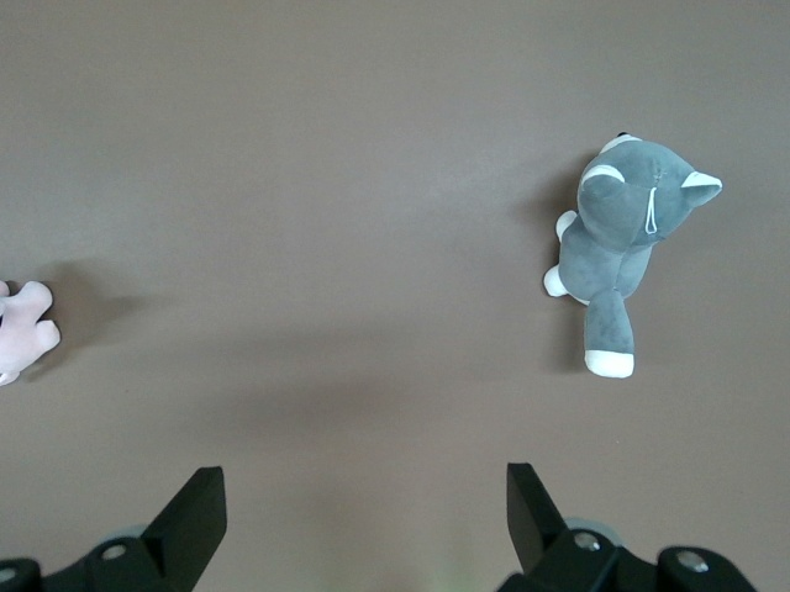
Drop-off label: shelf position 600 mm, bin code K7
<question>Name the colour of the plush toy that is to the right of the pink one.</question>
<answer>Grey-blue and white</answer>
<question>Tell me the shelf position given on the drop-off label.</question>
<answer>The shelf position is 600 mm.</answer>
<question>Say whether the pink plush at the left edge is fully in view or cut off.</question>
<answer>Cut off by the edge</answer>
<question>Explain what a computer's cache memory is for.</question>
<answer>Cache memory keeps frequently used data close to the processor so it can be reached faster.</answer>
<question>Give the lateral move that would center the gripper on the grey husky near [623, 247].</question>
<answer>Right 0.259 metres.</answer>
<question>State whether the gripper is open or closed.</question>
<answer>Open</answer>
